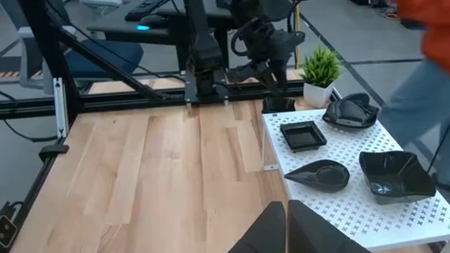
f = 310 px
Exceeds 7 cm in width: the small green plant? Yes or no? Yes
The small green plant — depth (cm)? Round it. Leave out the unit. 81
